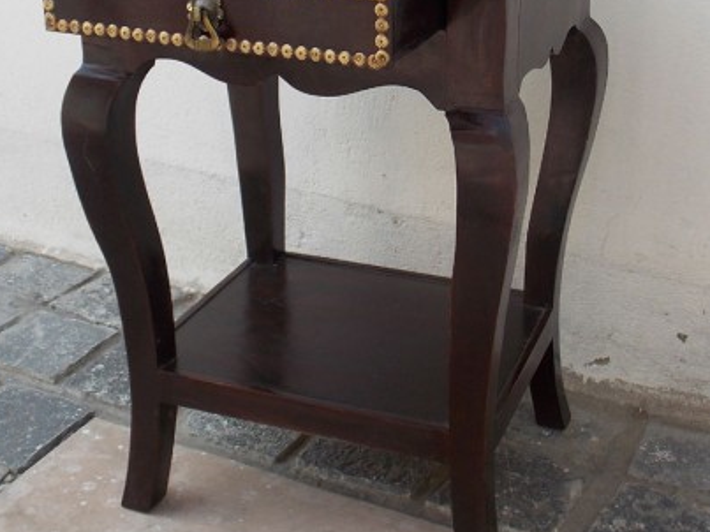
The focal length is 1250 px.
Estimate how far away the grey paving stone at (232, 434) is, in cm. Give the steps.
Edges: (179, 419), (294, 444)
Real size: about 21.6 cm
Size in pixels = sqrt((294 - 179)^2 + (444 - 419)^2) = 118 px
Depth = focal length * real size / size in pixels = 1250 * 21.6 / 118 = 228.8 cm
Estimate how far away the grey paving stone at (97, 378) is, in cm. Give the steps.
Edges: (118, 339), (118, 408)
Real size: about 13.6 cm
Size in pixels = 408 - 339 = 69 px
Depth = focal length * real size / size in pixels = 1250 * 13.6 / 69 = 246.4 cm
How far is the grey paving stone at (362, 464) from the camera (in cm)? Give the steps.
Edges: (296, 457), (447, 483)
Real size: about 26.7 cm
Size in pixels = sqrt((447 - 296)^2 + (483 - 457)^2) = 153 px
Depth = focal length * real size / size in pixels = 1250 * 26.7 / 153 = 218.1 cm
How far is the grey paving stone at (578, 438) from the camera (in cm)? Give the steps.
Edges: (515, 414), (613, 442)
Real size: about 18.7 cm
Size in pixels = sqrt((613 - 515)^2 + (442 - 414)^2) = 102 px
Depth = focal length * real size / size in pixels = 1250 * 18.7 / 102 = 229.2 cm
